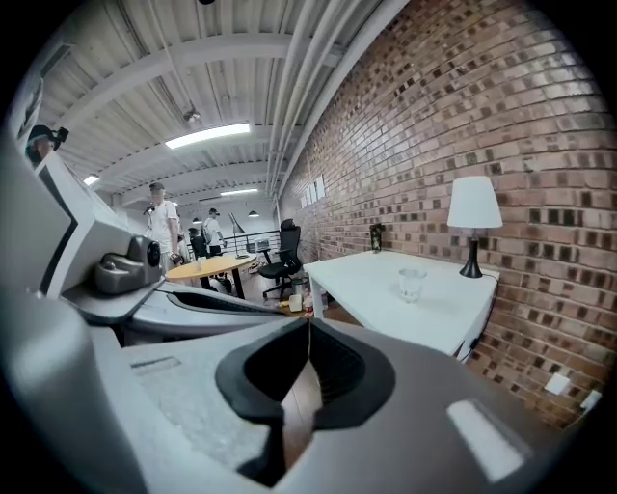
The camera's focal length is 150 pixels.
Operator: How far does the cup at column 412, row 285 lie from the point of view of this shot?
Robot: approximately 13.0 inches
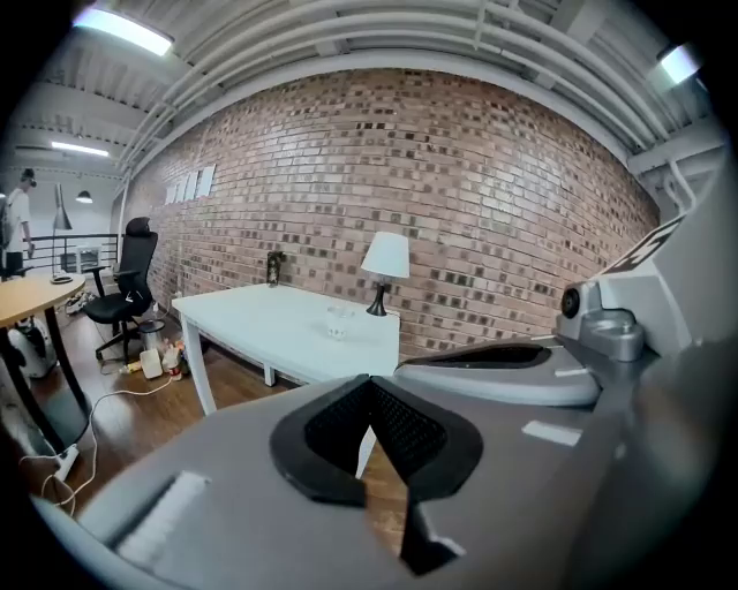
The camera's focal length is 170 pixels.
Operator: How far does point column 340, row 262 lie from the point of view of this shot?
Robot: approximately 37.1 inches
